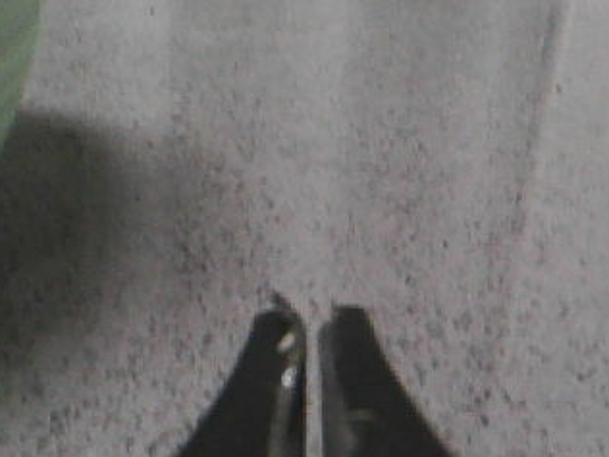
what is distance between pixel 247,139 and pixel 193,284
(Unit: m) Measured in 3D, the distance from pixel 247,139 to pixel 193,284 is 0.108 meters.
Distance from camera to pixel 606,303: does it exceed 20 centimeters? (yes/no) Yes.
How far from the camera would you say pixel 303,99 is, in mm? The estimated depth of pixel 303,99 from the camera is 428 millimeters.
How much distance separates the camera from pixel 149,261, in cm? The distance from the camera to pixel 149,261 is 30.2 centimeters.
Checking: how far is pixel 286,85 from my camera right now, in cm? Relative to the camera, pixel 286,85 sits at a depth of 44.0 centimeters.
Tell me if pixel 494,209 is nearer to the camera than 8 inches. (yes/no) No.
